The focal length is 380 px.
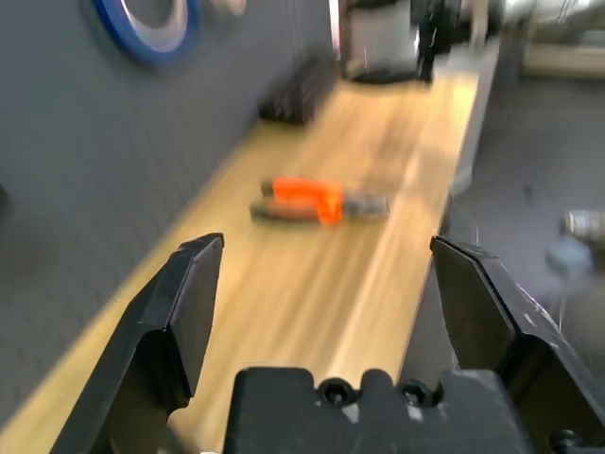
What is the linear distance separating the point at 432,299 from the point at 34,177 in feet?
2.94

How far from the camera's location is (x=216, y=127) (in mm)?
474

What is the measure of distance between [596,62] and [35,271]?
2.04 m

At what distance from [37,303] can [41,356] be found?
51 millimetres

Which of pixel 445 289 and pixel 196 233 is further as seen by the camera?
pixel 196 233

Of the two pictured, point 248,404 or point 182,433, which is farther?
point 182,433

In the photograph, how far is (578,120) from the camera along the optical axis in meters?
1.39

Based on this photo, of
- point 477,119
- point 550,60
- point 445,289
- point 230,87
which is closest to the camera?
point 445,289

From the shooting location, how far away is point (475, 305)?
0.311 ft

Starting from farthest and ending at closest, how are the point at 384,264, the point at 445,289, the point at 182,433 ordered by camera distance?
the point at 384,264 → the point at 182,433 → the point at 445,289

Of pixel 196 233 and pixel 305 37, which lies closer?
pixel 196 233

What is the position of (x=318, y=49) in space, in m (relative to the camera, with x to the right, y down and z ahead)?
(0.030, -0.312, 0.657)

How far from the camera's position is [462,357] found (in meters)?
0.10

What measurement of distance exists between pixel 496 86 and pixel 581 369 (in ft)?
5.98

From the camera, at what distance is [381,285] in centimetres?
35.0

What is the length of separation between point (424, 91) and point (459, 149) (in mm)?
153

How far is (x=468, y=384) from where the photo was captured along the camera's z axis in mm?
61

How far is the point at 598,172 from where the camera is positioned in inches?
47.02

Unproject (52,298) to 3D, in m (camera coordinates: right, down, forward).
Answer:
(-0.216, 0.063, 0.321)

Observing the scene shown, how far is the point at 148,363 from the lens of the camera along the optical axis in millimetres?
78

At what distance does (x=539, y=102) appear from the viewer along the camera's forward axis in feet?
4.88

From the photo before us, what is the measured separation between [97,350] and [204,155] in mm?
247

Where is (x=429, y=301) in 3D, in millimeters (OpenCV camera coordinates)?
(332, 194, 955)
